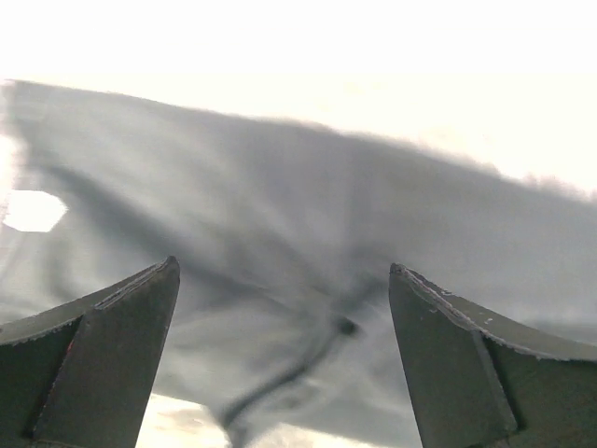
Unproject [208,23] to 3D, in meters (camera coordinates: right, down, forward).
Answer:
(-0.044, -0.100, 0.179)

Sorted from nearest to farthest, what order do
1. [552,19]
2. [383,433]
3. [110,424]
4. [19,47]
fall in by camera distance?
[110,424], [19,47], [552,19], [383,433]

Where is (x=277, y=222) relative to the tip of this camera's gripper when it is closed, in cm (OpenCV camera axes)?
(-0.5, -2.0, 6.1)

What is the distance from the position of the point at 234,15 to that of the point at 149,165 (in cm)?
8.8

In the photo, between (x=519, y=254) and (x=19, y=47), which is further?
(x=519, y=254)

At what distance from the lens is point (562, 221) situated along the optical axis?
229mm

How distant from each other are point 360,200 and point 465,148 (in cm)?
6.7

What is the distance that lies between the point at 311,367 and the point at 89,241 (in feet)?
0.510

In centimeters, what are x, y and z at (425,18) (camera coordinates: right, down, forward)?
(6.7, -10.8, 18.8)

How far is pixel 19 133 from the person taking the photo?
18.3 centimetres

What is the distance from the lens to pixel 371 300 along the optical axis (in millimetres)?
230

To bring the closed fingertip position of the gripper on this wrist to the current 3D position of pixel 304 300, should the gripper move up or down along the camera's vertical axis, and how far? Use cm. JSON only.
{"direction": "down", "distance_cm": 2.8}

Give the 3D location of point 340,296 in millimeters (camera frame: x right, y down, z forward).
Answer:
(27, 43, 227)

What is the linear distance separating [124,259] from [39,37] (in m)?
0.117

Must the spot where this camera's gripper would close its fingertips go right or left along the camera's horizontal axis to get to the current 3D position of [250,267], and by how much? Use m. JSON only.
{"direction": "left", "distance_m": 0.022}

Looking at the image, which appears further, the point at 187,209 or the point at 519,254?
the point at 519,254

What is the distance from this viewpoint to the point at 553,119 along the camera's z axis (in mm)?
210

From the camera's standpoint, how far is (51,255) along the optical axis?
202 millimetres

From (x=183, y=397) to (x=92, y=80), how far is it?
0.637 feet

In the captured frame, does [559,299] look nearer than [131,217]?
No

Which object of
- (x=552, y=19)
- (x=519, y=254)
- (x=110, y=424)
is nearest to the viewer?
(x=110, y=424)

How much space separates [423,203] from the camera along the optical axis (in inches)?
8.49

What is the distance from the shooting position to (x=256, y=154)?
19.8cm

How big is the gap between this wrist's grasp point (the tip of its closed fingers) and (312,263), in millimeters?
72

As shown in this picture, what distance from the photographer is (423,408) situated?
0.351ft

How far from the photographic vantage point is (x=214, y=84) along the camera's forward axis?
0.612 feet

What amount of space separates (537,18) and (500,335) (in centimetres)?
19.8
